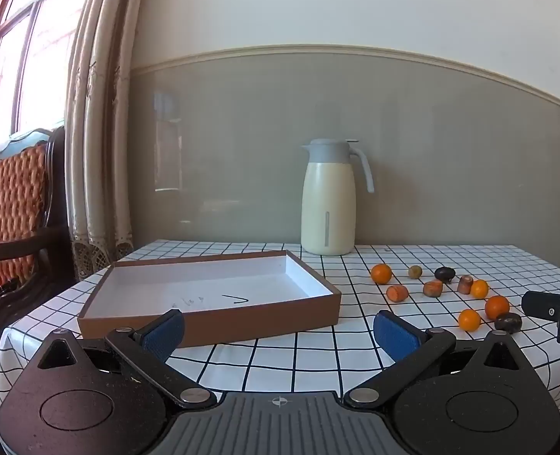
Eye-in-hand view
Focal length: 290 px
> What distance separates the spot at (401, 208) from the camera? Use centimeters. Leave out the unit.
77.8
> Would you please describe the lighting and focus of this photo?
The photo is brightly lit and looks mostly sharp, with a very bright window on the left.
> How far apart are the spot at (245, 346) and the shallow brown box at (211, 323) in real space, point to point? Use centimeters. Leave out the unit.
5.0
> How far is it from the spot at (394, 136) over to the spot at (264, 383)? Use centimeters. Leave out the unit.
72.6
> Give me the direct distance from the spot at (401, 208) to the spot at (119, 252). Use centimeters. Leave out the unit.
84.5
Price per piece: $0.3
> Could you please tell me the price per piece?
The price is $0.3 per piece.
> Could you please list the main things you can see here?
Jug, shallow box, small round objects, chair, curtain, gripper
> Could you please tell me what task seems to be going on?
Possibly picking up small round items
